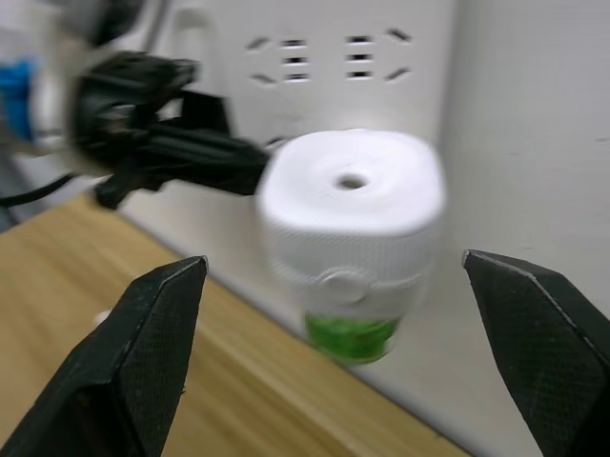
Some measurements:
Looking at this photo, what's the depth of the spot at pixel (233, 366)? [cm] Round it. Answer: 36 centimeters.
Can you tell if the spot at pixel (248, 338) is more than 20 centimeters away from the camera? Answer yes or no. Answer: Yes.
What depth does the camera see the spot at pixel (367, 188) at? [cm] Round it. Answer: 12 centimeters.
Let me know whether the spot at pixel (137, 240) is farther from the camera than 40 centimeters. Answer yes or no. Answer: Yes.
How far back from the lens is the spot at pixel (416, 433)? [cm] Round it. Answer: 31 centimeters.
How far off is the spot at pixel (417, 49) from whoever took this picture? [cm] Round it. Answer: 14 centimeters.
